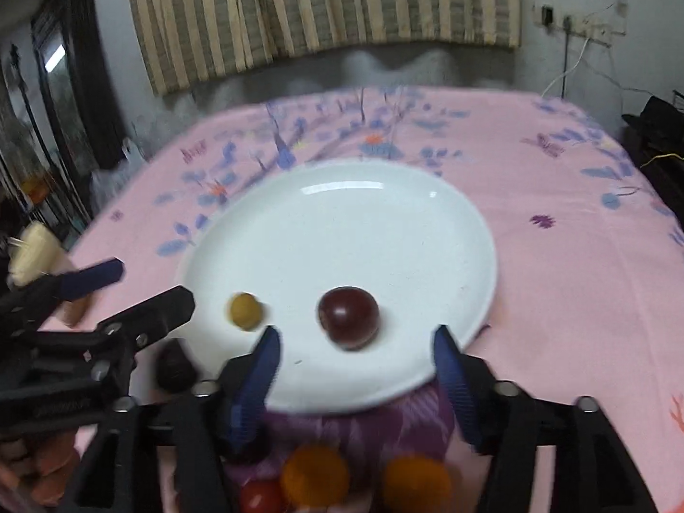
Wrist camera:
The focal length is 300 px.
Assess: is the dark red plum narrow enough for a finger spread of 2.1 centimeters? No
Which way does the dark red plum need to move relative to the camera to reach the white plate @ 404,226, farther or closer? Farther
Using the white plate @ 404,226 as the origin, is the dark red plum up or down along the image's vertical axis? Down
